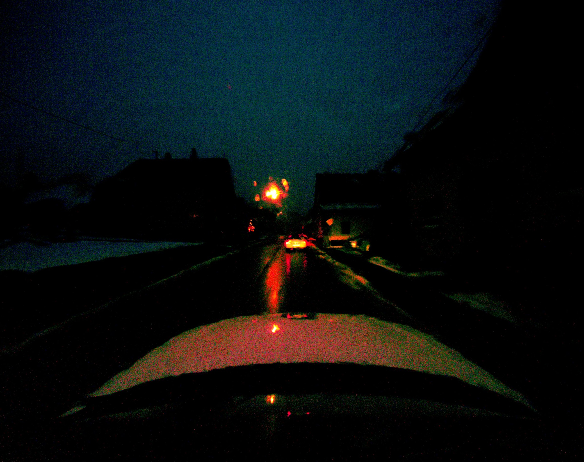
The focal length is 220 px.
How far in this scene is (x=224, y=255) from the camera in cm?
1320

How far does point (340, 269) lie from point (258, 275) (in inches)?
119

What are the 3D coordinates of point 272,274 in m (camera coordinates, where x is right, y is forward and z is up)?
(-0.81, 7.58, -1.53)

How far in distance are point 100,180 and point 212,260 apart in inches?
926

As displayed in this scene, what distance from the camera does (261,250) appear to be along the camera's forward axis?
1759 centimetres

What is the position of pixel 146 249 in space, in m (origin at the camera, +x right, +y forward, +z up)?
(-7.04, 10.26, -0.91)

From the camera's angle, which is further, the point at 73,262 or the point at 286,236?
the point at 286,236

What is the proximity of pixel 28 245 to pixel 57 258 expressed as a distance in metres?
8.08

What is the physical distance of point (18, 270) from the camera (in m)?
4.69

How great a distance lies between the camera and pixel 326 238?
19018 mm

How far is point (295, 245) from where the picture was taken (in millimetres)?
16081

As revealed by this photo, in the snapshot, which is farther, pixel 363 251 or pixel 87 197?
pixel 87 197

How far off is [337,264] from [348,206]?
10.8m

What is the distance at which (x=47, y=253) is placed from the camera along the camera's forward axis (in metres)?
8.17

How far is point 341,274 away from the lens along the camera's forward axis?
7.04 metres

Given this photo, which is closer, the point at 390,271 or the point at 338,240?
the point at 390,271

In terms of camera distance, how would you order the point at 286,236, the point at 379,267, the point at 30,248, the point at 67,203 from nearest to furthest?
the point at 379,267, the point at 30,248, the point at 286,236, the point at 67,203

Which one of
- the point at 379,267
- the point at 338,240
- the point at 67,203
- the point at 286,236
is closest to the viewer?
the point at 379,267

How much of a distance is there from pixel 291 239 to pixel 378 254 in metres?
7.18

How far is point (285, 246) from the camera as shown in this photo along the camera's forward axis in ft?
53.3

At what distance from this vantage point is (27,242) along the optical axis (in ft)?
39.7

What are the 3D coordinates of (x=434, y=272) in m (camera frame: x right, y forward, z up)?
(4.23, 6.70, -1.28)

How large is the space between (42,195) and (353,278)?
133 feet
